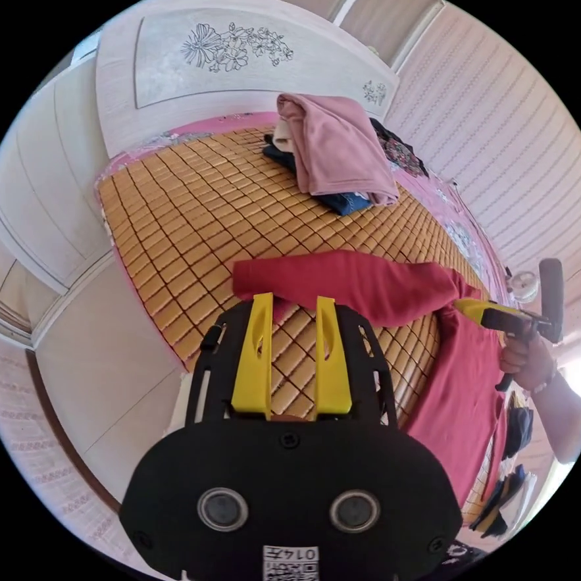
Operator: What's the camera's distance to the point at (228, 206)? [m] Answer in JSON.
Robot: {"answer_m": 0.267}
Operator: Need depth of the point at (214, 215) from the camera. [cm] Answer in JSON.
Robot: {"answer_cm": 25.3}
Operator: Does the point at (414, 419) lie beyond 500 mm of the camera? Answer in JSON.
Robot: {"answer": false}
